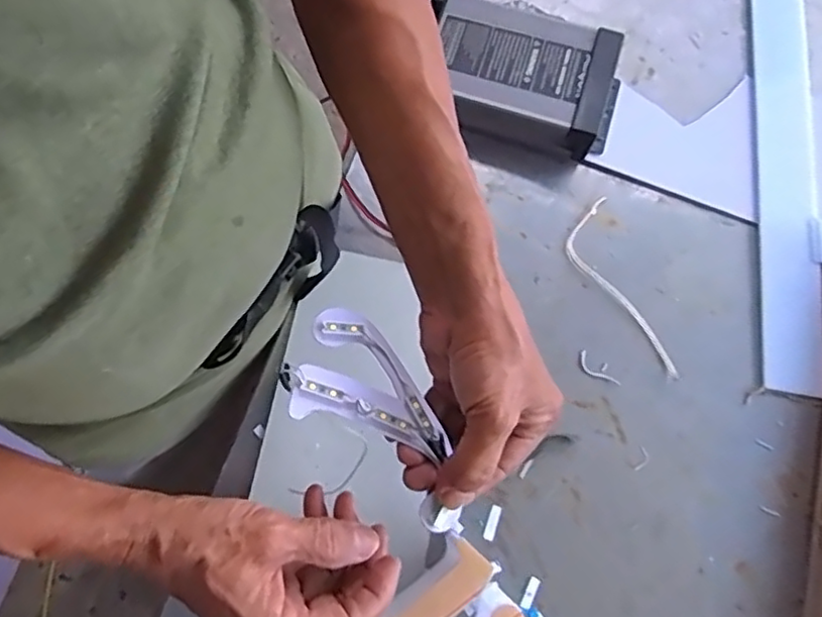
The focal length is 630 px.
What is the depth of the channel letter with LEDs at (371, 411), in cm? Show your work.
Edge pixels: (283, 366), (461, 512)
Actual span: about 13.3 cm
Apparent span = sqrt((461 - 283)^2 + (512 - 366)^2) = 230 px
Depth = focal length * actual span / apparent span = 630 * 13.3 / 230 = 36.4 cm
